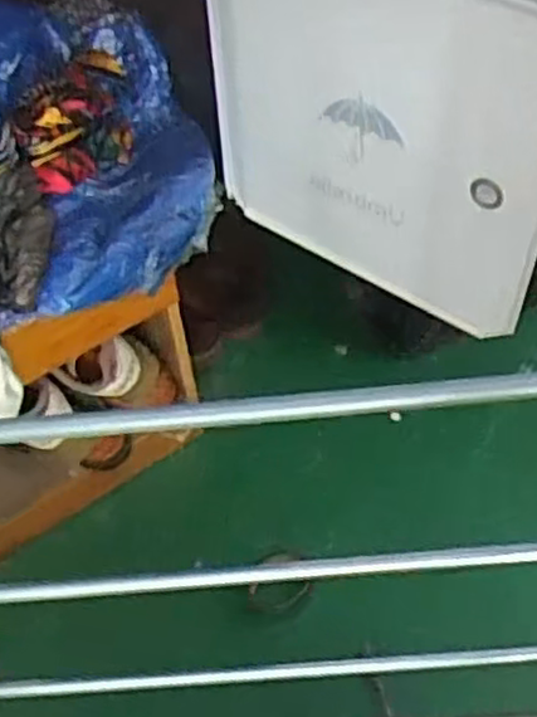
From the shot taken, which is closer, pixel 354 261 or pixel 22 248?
pixel 22 248

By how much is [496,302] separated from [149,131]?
448 mm

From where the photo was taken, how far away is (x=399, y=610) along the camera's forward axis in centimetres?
127.7

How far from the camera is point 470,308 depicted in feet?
2.785

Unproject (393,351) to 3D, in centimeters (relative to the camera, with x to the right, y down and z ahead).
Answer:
(21.4, -1.3, 150.5)

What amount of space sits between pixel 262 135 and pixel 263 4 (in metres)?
0.153

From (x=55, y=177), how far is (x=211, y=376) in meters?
0.644

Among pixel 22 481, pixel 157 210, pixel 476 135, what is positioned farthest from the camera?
pixel 22 481

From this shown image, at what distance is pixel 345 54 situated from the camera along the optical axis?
2.426 ft

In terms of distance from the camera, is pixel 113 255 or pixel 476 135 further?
pixel 113 255

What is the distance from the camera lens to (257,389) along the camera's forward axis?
1517mm

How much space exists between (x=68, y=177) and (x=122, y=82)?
0.498 ft

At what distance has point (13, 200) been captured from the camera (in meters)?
0.783

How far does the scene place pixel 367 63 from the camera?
0.723 meters

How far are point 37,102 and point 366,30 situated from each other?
0.417 metres

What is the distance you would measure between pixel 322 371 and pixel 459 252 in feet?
2.362

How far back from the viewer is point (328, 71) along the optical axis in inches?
30.34

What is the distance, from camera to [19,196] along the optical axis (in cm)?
79.0

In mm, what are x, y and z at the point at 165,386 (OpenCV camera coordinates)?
(-159, 43, 1348)

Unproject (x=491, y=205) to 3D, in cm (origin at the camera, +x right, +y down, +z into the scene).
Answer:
(19.4, -13.3, 75.9)

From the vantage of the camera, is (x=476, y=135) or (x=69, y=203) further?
(x=69, y=203)

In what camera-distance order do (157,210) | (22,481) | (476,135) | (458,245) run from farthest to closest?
(22,481)
(157,210)
(458,245)
(476,135)

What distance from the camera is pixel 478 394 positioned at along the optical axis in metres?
0.357
